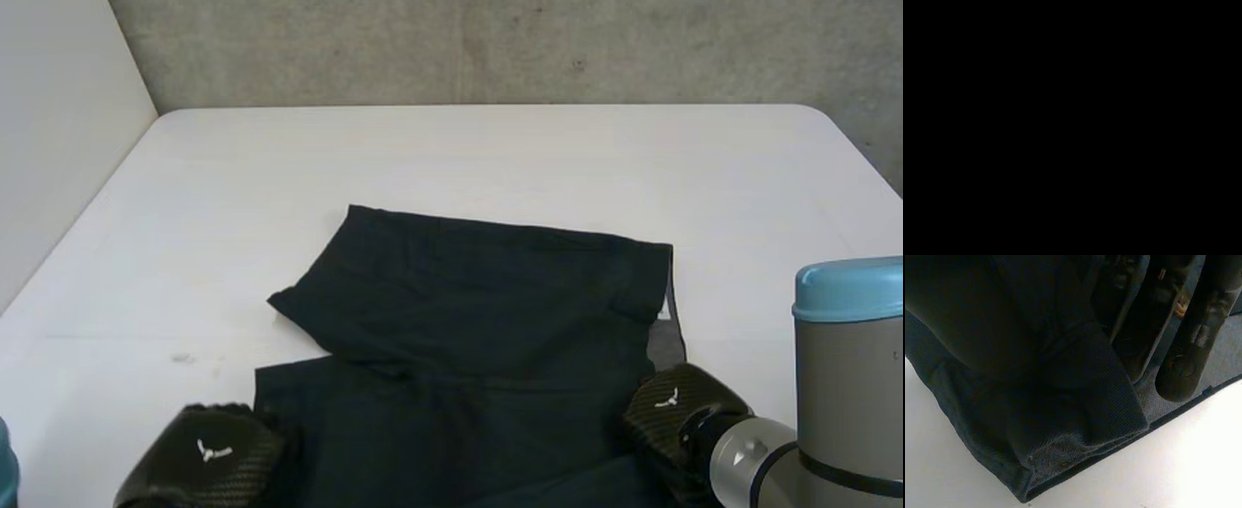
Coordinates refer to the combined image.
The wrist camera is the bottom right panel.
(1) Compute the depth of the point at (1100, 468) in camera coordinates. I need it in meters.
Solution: 0.143 meters
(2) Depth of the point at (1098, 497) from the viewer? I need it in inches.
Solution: 5.4 inches
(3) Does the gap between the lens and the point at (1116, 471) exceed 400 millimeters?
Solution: no
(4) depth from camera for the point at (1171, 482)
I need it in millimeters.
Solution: 155 millimeters
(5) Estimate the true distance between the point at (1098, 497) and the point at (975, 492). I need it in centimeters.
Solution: 5.3 centimeters
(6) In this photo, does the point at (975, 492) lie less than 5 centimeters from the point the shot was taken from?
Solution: no
